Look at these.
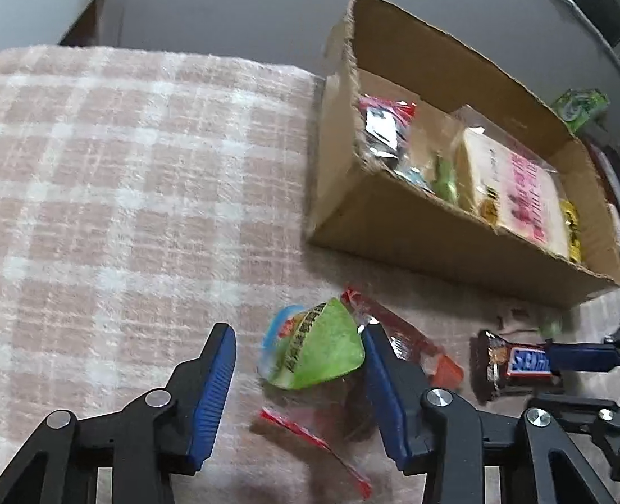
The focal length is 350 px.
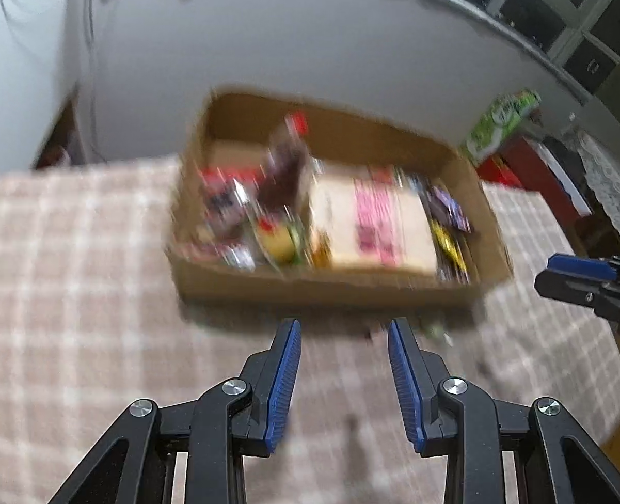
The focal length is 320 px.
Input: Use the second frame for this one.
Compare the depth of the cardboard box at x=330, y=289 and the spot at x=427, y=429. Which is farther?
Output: the cardboard box at x=330, y=289
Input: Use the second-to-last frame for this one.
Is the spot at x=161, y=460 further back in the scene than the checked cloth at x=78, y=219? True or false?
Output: false
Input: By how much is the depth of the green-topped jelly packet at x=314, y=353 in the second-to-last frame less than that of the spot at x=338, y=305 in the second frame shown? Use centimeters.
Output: 10.5 centimetres
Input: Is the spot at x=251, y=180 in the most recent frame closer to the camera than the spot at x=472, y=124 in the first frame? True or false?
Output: false
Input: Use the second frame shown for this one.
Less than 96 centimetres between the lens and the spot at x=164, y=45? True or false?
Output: true
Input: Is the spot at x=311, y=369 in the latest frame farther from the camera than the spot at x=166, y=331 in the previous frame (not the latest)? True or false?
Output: true
